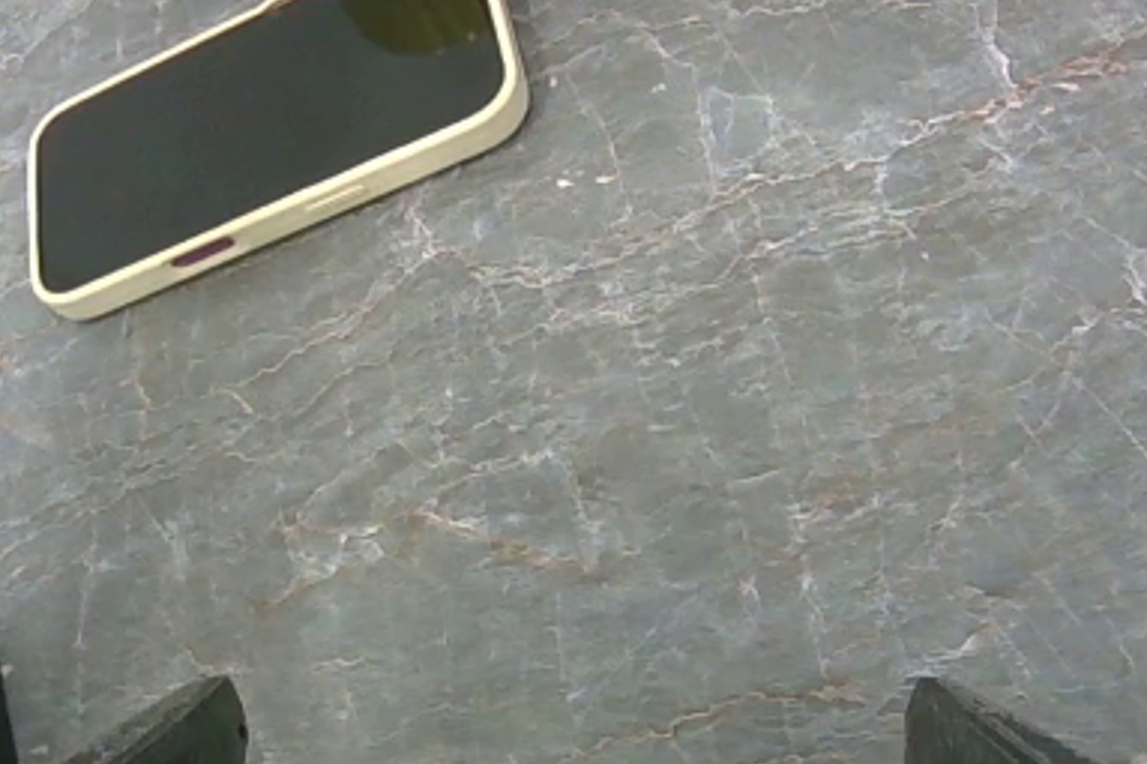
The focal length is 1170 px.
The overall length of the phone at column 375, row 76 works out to 15 cm.
